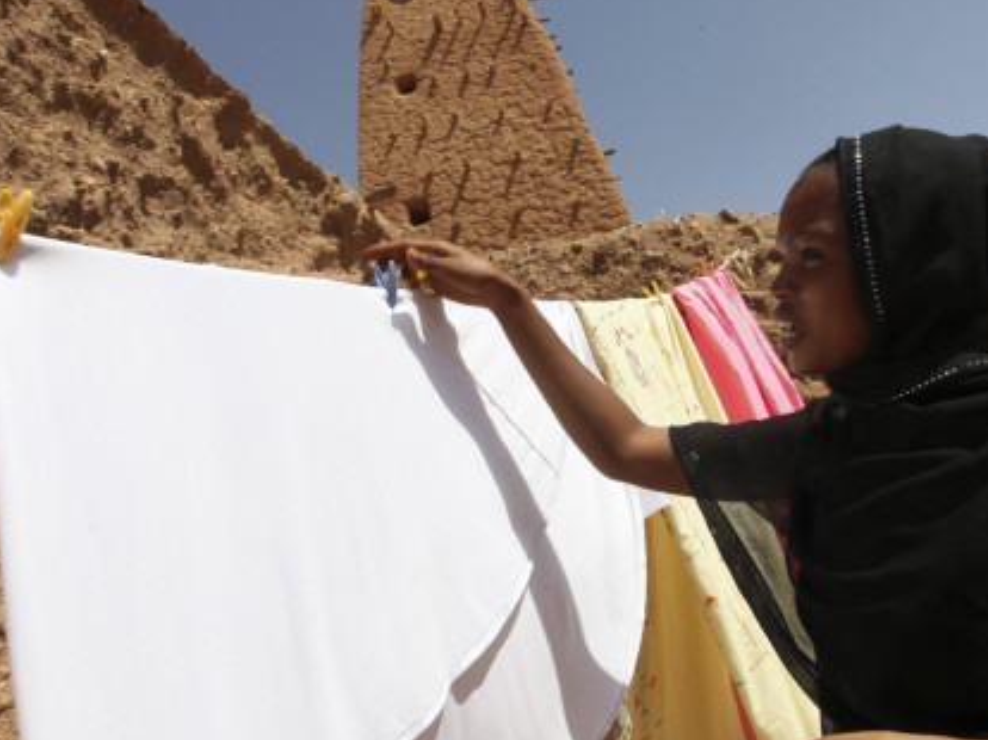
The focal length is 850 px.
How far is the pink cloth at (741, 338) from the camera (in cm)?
189.6
